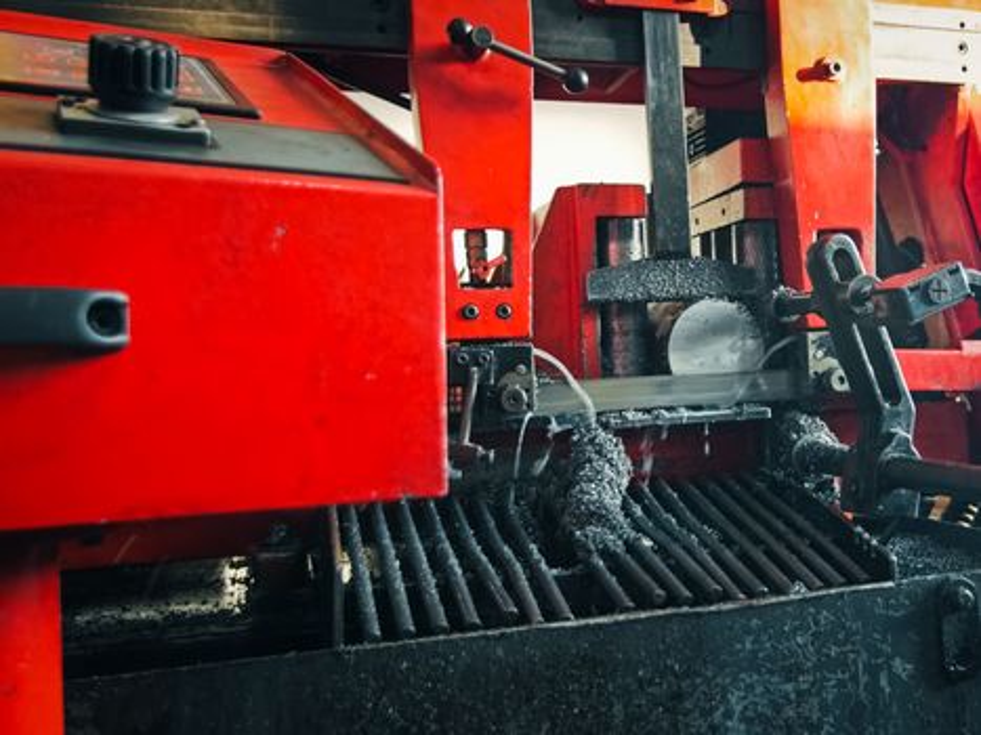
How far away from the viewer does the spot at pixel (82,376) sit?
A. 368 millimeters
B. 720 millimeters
B
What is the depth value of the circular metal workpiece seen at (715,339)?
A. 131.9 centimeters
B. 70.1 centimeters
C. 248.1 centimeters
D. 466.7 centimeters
A
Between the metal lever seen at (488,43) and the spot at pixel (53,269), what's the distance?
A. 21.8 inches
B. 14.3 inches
A
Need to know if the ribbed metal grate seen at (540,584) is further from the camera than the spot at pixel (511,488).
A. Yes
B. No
B
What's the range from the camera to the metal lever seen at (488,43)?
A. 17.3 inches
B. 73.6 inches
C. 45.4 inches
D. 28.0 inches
C
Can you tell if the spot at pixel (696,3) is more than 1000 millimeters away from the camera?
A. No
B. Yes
B
